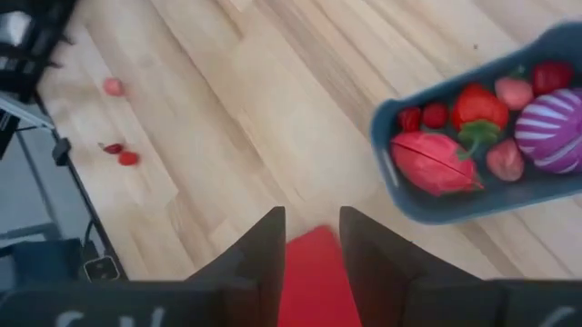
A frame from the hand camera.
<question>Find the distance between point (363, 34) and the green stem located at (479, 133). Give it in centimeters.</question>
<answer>14.8</answer>
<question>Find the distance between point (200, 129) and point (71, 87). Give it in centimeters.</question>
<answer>33.7</answer>
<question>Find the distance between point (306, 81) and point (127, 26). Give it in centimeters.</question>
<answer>33.5</answer>
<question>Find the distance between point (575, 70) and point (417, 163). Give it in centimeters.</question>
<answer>12.4</answer>
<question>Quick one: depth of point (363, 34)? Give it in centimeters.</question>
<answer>29.6</answer>
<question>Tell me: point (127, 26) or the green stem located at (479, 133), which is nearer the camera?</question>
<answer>green stem located at (479, 133)</answer>
